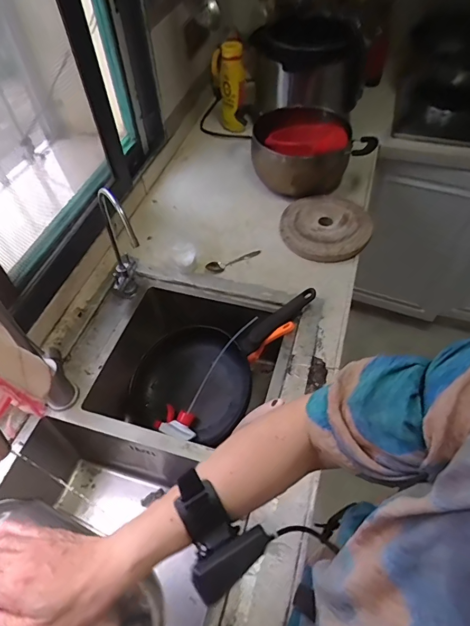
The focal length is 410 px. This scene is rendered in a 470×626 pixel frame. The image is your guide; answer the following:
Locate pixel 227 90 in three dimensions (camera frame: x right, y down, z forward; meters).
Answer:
(-0.024, -0.691, 1.285)

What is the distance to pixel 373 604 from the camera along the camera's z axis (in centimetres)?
29.8

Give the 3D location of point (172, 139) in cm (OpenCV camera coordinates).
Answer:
(-19.1, -53.5, 127.2)

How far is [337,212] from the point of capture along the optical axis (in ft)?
3.356

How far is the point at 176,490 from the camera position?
0.363 meters

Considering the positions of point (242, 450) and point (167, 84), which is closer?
point (242, 450)

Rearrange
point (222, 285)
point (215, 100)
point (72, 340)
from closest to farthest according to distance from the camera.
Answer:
point (72, 340) → point (222, 285) → point (215, 100)

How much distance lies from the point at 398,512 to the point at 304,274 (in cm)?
67.9

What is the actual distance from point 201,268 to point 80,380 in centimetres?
34.4

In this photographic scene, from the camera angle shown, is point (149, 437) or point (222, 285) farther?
point (222, 285)

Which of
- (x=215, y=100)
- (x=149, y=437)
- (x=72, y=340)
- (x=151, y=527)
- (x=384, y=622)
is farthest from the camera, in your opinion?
(x=215, y=100)

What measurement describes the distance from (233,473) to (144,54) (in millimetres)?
1035

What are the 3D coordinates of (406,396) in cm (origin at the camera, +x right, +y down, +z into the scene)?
(12.3, 6.0, 29.8)

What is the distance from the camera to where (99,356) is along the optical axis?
2.614ft

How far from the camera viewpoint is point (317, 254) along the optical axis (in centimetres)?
94.5

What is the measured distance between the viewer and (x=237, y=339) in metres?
0.873

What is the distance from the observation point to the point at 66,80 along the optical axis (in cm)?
117.2

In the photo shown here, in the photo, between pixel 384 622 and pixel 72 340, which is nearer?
pixel 384 622

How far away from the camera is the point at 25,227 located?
3.868ft

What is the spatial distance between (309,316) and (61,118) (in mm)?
1015

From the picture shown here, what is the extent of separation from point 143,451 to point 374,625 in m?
0.482

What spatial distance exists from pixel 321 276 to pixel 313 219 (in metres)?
0.178

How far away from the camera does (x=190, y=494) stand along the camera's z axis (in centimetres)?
35.6
